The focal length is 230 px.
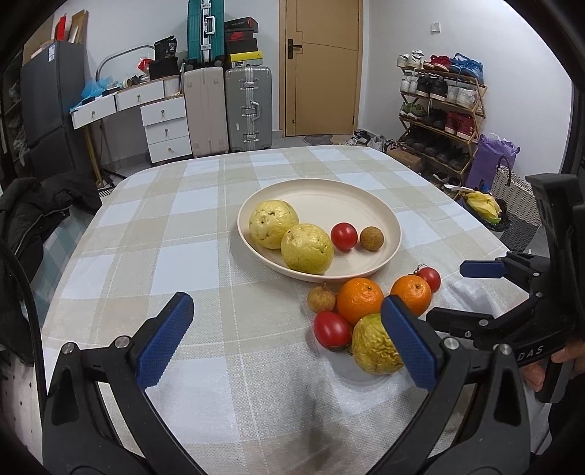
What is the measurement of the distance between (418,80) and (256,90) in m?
1.399

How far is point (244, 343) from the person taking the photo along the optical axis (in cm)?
19.8

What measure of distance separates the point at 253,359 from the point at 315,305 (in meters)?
0.082

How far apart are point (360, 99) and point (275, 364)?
3.093 m

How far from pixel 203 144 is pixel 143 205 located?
1528 mm

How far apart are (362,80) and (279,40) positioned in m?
1.185

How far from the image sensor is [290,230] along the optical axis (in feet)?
0.817

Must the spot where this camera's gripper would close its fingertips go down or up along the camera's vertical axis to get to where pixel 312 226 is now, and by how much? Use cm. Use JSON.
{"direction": "up", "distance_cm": 3.7}

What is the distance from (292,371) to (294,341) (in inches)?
1.24

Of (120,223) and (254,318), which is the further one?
(120,223)

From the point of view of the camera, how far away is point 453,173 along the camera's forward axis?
1463 millimetres

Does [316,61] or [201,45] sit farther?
[316,61]

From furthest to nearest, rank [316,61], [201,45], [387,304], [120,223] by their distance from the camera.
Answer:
[316,61]
[201,45]
[120,223]
[387,304]

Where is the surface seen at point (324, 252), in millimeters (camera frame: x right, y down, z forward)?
(39, 25, 236)

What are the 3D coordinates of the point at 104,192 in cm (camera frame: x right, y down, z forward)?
(-168.5, -33.7, 153.2)

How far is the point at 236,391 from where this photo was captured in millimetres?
158

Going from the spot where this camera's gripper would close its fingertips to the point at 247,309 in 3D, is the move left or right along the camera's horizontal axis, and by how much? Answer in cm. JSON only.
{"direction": "left", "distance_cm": 4.3}

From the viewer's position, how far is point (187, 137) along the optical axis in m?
1.672

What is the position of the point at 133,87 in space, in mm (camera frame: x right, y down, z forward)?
(-1203, -1110, 1176)

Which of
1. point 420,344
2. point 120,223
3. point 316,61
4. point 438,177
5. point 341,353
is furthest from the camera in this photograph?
point 316,61

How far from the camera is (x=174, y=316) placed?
0.279 ft

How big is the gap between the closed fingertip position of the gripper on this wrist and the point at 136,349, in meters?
0.090

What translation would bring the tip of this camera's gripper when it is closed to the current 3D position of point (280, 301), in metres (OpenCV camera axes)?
(-0.007, 0.046, 0.110)

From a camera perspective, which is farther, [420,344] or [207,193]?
[207,193]

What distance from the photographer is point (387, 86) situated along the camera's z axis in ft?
6.698

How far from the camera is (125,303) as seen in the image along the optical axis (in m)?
0.216

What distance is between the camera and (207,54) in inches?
50.88
